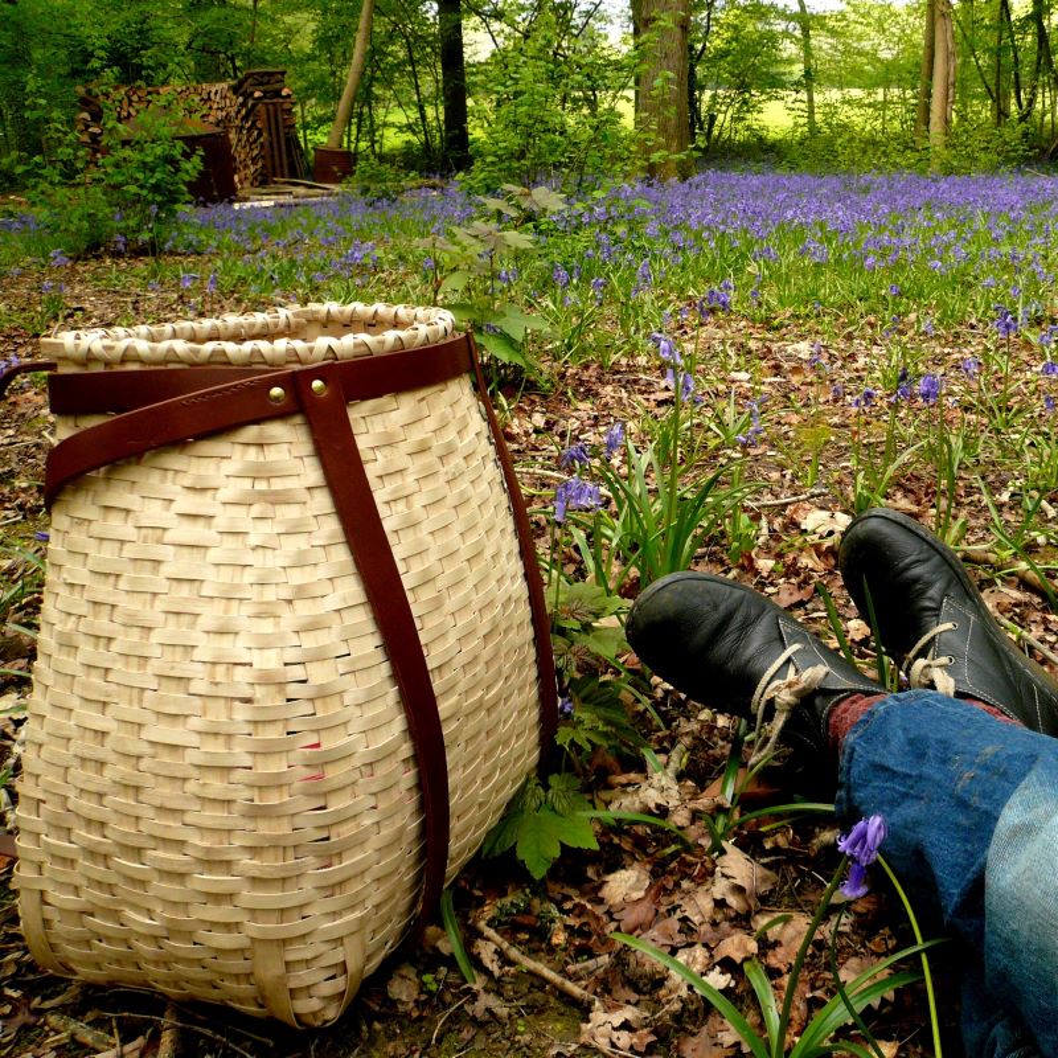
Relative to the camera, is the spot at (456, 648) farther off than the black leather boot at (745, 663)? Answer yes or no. no
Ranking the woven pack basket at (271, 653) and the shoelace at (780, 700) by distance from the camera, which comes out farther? That's the shoelace.
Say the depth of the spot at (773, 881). It's 93.3 centimetres away.
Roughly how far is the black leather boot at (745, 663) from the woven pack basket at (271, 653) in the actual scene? Approximately 43.5 centimetres.
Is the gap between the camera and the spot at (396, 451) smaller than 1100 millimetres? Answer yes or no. yes
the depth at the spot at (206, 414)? That's 73.8 centimetres.
